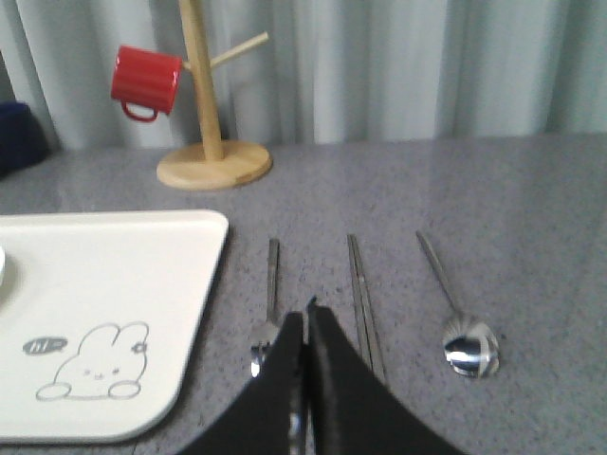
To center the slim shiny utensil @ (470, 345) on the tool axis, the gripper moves 111 mm right and 122 mm down.
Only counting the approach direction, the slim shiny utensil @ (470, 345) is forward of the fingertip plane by 170 mm.
